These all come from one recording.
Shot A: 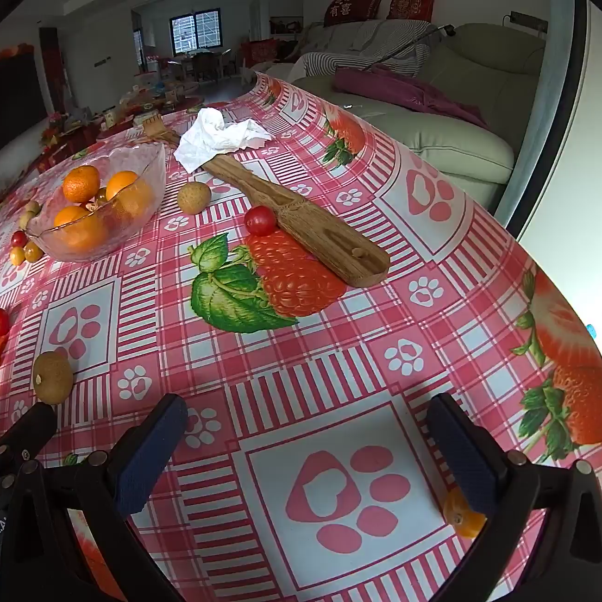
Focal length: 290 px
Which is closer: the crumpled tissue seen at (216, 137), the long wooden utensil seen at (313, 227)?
long wooden utensil
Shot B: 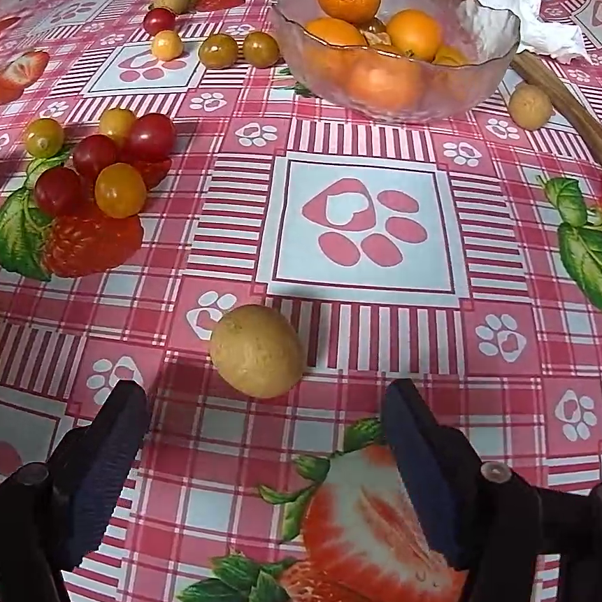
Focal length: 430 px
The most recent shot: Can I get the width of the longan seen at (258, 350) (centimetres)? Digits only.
2.8
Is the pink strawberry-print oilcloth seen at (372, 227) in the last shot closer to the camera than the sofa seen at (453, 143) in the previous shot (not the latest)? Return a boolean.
True
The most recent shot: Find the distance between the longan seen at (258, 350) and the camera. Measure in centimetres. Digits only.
11.3
